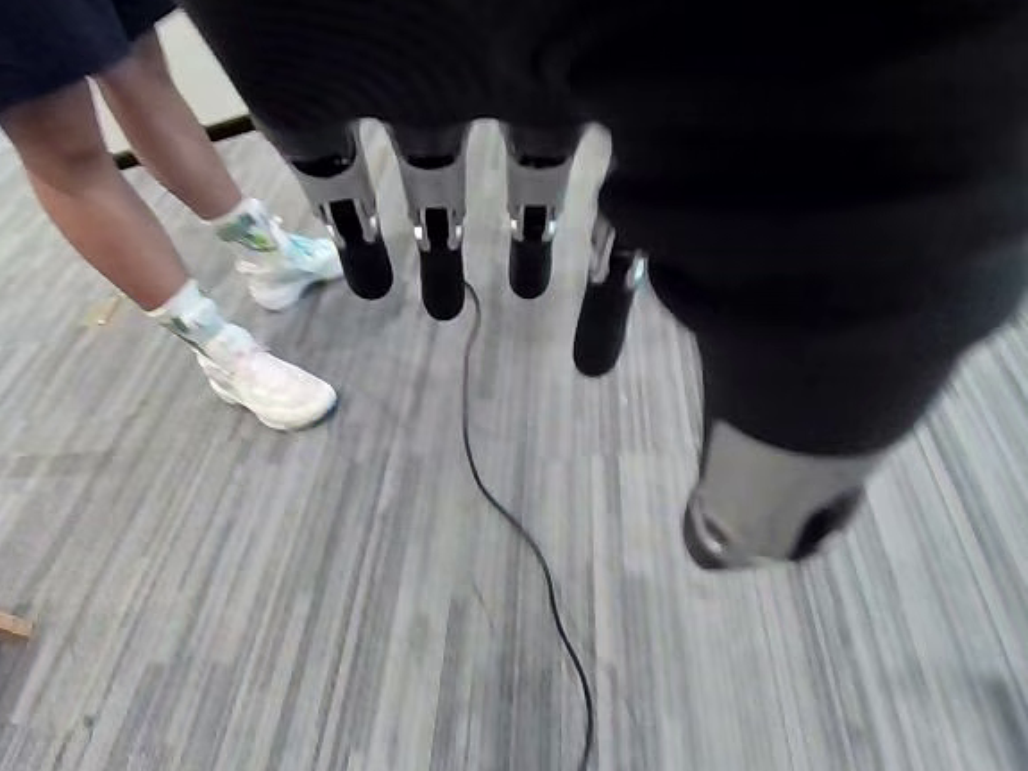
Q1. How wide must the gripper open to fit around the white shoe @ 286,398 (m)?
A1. Looks like 0.091m.

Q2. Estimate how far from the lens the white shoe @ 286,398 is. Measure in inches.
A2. 33.8in or so.

